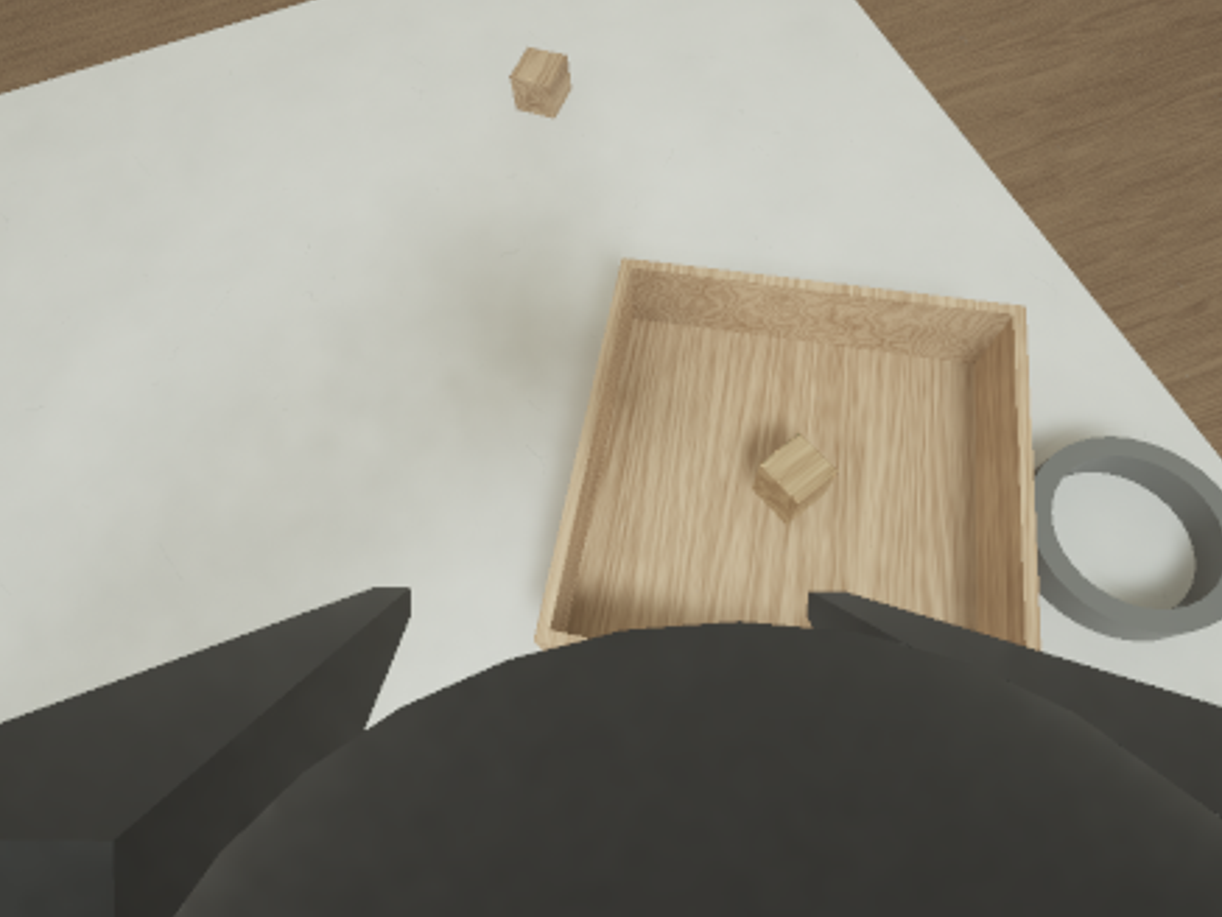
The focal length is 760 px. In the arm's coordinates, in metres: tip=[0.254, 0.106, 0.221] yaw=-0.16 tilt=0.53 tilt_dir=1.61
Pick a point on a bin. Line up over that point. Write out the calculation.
Bin: pixel (762, 381)
Going straight down, the gripper lands at: (637, 701)
Error right in the picture ≈ 0.078 m
Error up in the picture ≈ 0.174 m
Picture right, in the arm's axes = (cos(yaw), sin(yaw)) = (cos(-0.16), sin(-0.16)) = (0.987, -0.159)
Picture up, in the arm's axes = (-sin(yaw), cos(yaw)) = (0.159, 0.987)
Move = error right · picture right + error up · picture up = 0.078 · (0.987, -0.159) + 0.174 · (0.159, 0.987) = (0.105, 0.159) m
Goal = tip + move = (0.254, 0.106) + (0.105, 0.159) = (0.359, 0.265) m
Length of the move = √(0.105² + 0.159²) = 0.191 m
Already lined up (within 0.02 m)? 0.191 ≥ 0.02, so no
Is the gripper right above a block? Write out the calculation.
Block: pixel (792, 479)
Going straight down, the gripper lands at: (637, 701)
Error right in the picture ≈ 0.080 m
Error up in the picture ≈ 0.099 m
Picture right, in the arm's axes = (cos(yaw), sin(yaw)) = (cos(-0.16), sin(-0.16)) = (0.987, -0.159)
Picture up, in the arm's axes = (-sin(yaw), cos(yaw)) = (0.159, 0.987)
Move = error right · picture right + error up · picture up = 0.080 · (0.987, -0.159) + 0.099 · (0.159, 0.987) = (0.095, 0.085) m
Goal = tip + move = (0.254, 0.106) + (0.095, 0.085) = (0.349, 0.191) m
Length of the move = √(0.095² + 0.085²) = 0.127 m
Lined up (within 0.02 m)? 0.127 ≥ 0.02, so no
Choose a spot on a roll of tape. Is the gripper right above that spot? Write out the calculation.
Roll of tape: pixel (1189, 507)
Going straight down, the gripper lands at: (637, 701)
Error right in the picture ≈ 0.279 m
Error up in the picture ≈ 0.090 m
Picture right, in the arm's axes = (cos(yaw), sin(yaw)) = (cos(-0.16), sin(-0.16)) = (0.987, -0.159)
Picture up, in the arm's axes = (-sin(yaw), cos(yaw)) = (0.159, 0.987)
Move = error right · picture right + error up · picture up = 0.279 · (0.987, -0.159) + 0.090 · (0.159, 0.987) = (0.290, 0.044) m
Goal = tip + move = (0.254, 0.106) + (0.290, 0.044) = (0.544, 0.150) m
Length of the move = √(0.290² + 0.044²) = 0.293 m
Lined up (within 0.02 m)? 0.293 ≥ 0.02, so no
